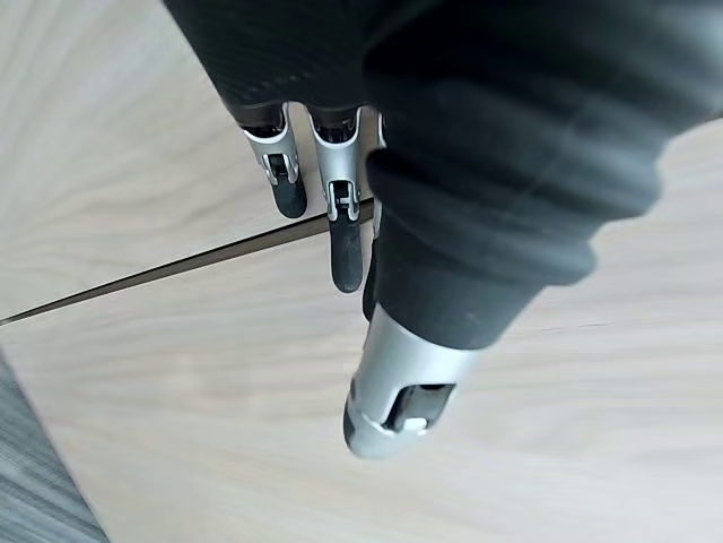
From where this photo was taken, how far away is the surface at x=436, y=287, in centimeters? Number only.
6.1
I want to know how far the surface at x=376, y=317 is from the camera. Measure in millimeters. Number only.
75
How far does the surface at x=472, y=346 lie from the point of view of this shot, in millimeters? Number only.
68
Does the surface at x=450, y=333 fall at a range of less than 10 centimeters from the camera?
Yes
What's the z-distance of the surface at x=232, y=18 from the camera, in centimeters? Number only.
5.4
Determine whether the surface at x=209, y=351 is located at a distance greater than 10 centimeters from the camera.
Yes
